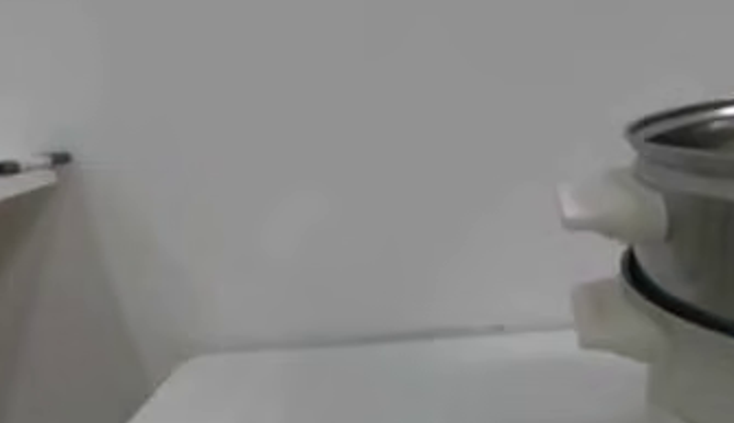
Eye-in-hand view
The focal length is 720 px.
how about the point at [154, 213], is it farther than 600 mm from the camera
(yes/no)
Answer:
Yes
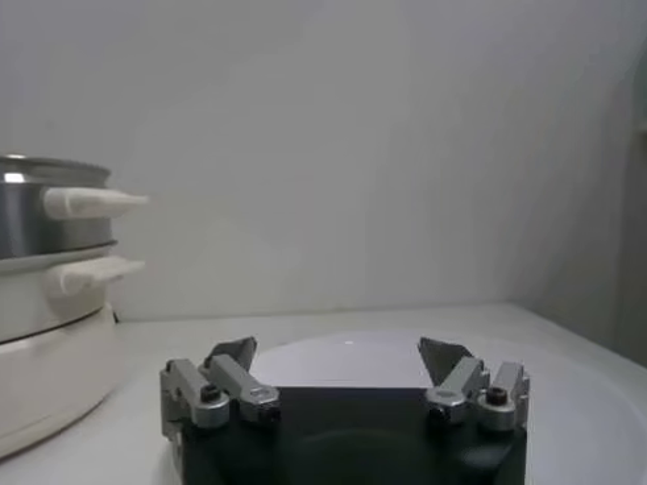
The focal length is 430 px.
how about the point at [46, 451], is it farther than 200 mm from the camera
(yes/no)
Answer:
Yes
